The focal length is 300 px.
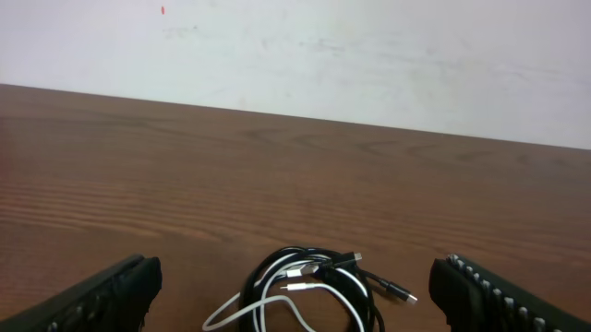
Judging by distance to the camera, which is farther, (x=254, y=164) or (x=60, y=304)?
(x=254, y=164)

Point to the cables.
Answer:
[300,290]

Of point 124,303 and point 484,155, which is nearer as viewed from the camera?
point 124,303

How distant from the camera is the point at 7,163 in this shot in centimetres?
36.2

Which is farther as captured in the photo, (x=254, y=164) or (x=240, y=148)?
(x=240, y=148)

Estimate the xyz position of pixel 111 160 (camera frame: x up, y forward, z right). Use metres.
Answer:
(0.008, 0.397, -0.248)

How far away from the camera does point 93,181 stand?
1.176 ft

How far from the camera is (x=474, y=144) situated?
0.617 metres

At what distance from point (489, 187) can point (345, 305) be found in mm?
355

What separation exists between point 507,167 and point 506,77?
0.587ft

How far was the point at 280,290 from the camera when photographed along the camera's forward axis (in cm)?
26.9

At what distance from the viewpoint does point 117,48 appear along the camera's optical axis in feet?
1.678

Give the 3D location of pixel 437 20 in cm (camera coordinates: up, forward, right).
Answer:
(25.4, 51.8, 24.4)

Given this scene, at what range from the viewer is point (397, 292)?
27.3cm

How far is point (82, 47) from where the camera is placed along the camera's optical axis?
20.01 inches

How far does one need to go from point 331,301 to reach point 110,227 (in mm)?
231

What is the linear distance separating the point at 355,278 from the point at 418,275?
0.088 metres

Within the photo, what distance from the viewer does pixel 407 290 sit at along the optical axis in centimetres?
27.4
